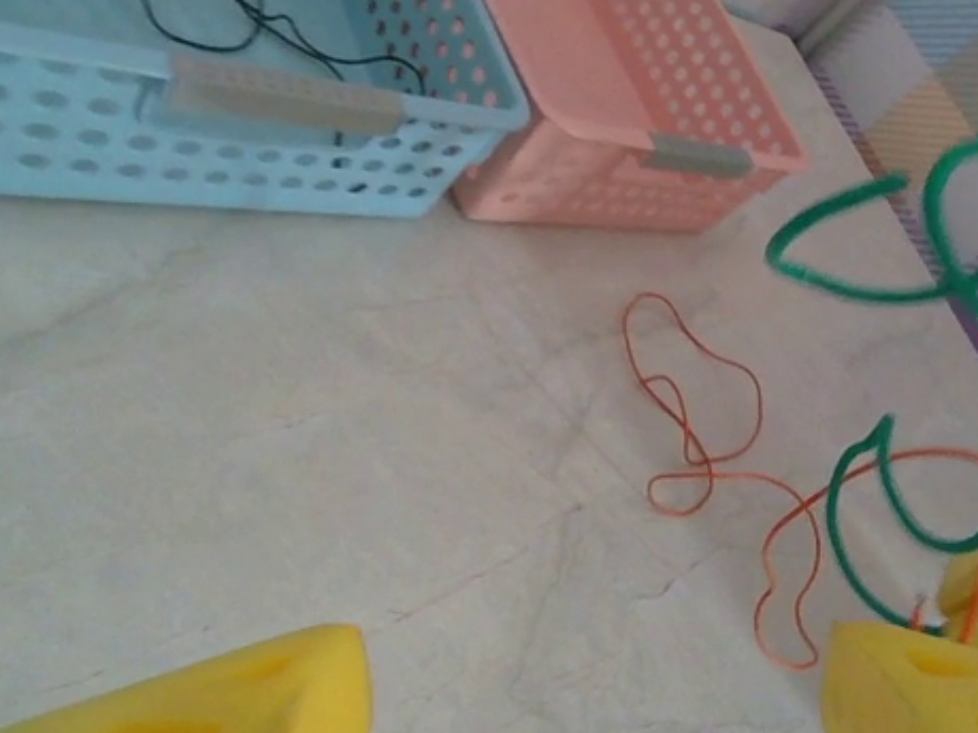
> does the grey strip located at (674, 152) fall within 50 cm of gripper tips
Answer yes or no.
yes
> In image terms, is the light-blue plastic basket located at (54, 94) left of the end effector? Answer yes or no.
yes
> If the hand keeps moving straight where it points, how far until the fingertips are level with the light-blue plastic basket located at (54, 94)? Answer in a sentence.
Along the gripper's pointing direction, the light-blue plastic basket located at (54, 94) lies ahead of the fingertips by 0.189 m.
